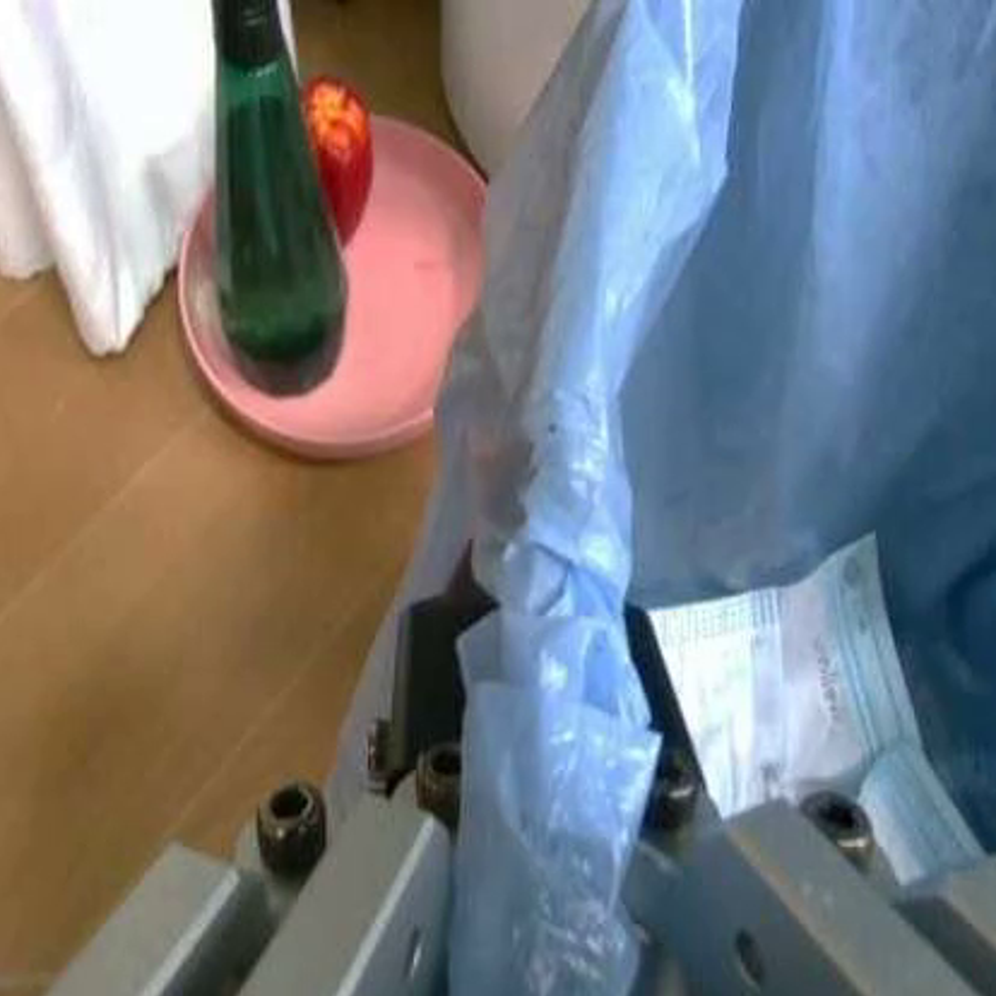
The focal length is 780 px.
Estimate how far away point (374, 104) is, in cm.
57.9
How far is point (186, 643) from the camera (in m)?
0.42
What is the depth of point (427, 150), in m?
0.53
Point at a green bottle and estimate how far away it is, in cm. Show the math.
Position in the image: (273, 239)
Endpoints: (216, 197), (322, 193)
Apparent size = sqrt((322 - 216)**2 + (197 - 193)**2) = 106 px
Real size ~ 5.5 cm
Depth = focal length * real size / apparent size = 780 * 5.5 / 106 = 40.5 cm
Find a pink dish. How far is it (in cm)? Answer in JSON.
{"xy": [407, 301], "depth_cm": 50.4}
